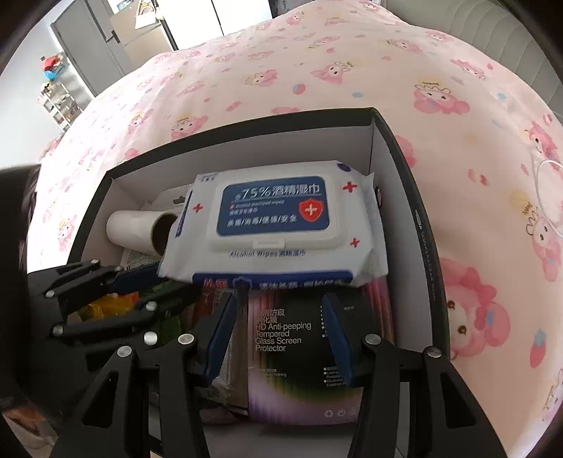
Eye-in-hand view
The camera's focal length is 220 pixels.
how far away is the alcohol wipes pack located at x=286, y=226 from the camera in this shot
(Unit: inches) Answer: 5.4 inches
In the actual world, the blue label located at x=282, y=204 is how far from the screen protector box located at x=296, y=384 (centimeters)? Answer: 12.2 centimeters
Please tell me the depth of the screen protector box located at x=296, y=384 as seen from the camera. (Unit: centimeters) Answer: 12.1 centimeters
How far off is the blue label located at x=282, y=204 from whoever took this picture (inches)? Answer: 5.7 inches
